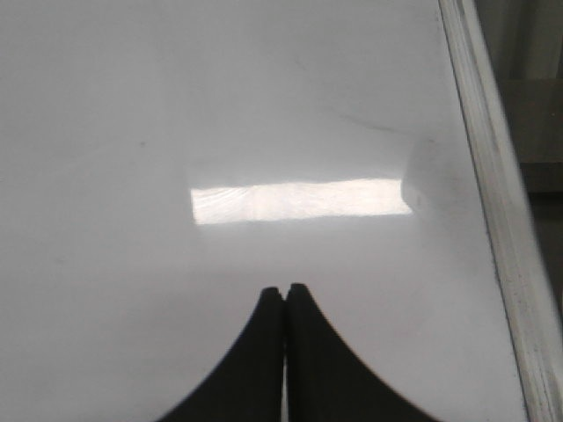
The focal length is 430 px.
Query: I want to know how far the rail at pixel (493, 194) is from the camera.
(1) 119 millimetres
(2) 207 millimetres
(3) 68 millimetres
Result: (2)
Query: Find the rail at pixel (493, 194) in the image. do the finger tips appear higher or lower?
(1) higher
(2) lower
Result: (2)
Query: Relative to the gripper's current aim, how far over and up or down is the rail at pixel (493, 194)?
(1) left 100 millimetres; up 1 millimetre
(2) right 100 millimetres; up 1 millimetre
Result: (2)
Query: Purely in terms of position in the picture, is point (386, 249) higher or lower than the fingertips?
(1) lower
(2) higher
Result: (2)
